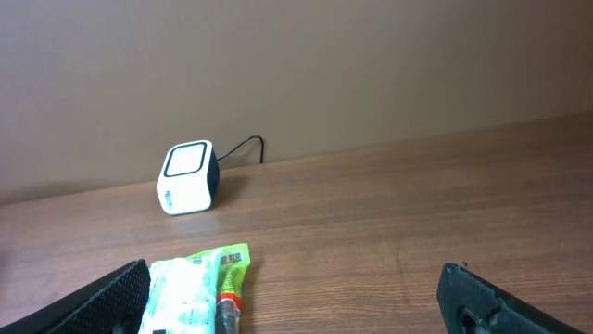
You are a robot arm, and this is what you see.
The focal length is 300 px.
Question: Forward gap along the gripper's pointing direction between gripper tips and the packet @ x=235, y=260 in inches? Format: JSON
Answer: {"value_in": 7.8}

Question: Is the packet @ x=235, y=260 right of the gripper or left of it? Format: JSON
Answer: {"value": "left"}

